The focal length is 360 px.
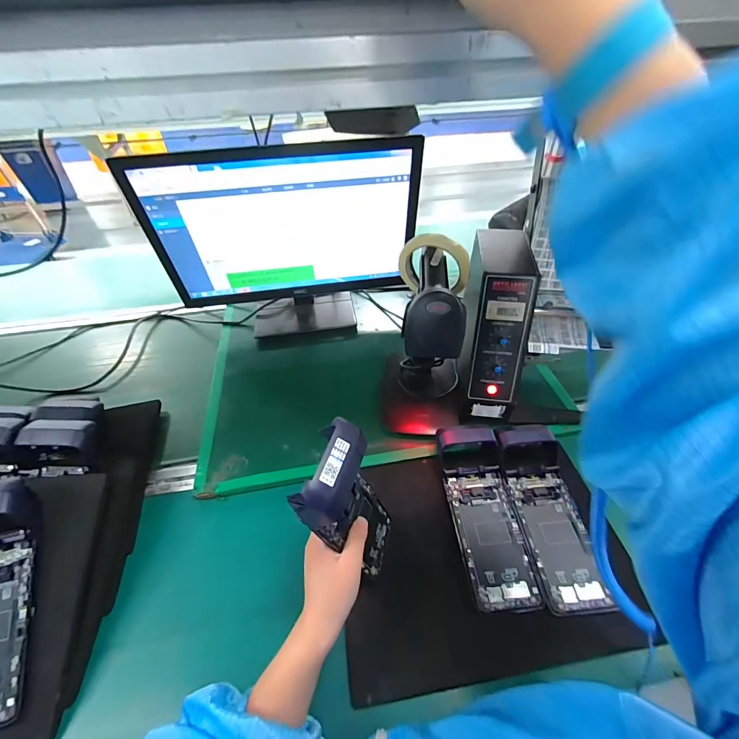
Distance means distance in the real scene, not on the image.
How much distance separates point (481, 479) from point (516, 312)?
0.767ft

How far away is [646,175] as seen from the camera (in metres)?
0.148

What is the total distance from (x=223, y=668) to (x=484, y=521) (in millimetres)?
1064

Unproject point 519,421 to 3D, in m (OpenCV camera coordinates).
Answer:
(0.228, 0.079, 0.539)

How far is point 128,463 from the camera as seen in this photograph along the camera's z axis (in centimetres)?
46.8

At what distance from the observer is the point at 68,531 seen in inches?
15.49

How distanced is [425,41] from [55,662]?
0.637 m

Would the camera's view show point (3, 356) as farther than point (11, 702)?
Yes

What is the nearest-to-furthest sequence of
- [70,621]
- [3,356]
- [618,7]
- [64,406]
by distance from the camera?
[618,7], [70,621], [64,406], [3,356]

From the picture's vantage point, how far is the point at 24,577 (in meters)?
0.372

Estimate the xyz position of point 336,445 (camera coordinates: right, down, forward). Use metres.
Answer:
(-0.028, 0.062, 0.294)

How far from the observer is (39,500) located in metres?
0.399

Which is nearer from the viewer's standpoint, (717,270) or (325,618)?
(717,270)

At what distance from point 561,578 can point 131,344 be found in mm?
847

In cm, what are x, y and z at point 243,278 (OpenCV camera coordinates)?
(-23.6, -17.2, 66.9)

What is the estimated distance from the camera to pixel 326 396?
23.16 inches

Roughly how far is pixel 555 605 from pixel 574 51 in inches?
18.75

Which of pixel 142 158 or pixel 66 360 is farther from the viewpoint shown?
pixel 66 360

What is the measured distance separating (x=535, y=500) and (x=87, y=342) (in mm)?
945

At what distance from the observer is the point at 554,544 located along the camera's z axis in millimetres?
437

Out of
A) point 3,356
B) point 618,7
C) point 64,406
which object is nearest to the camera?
point 618,7

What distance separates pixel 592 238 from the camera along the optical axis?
0.181m

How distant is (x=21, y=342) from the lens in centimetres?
72.6
